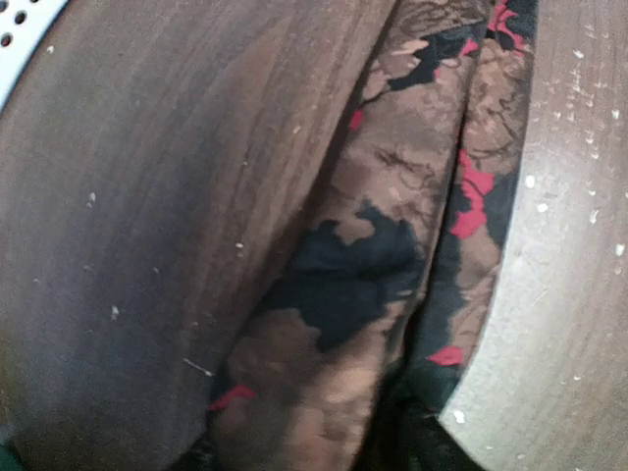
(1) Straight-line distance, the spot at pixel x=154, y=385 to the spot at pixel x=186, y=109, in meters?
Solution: 0.104 m
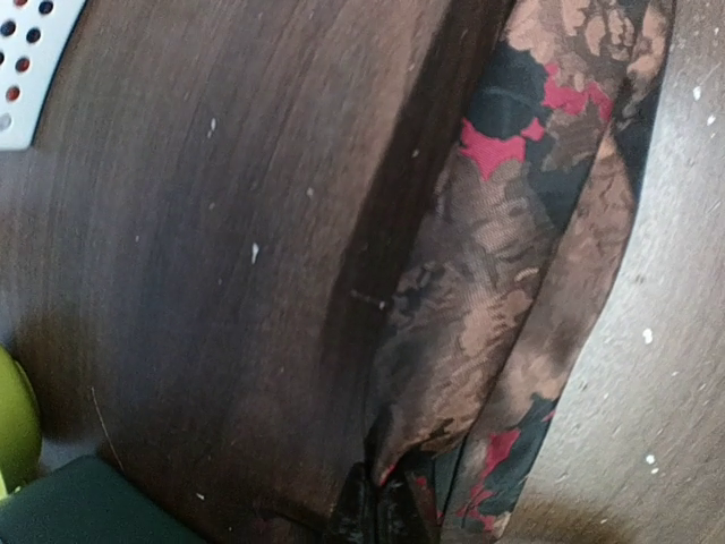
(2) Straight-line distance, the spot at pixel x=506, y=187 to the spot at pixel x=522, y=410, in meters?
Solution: 0.066 m
